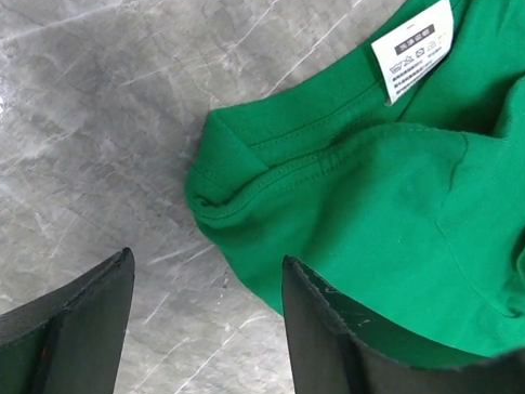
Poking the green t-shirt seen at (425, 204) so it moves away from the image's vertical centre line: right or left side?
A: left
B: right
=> A
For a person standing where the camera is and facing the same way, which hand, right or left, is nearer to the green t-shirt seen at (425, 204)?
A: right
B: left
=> A
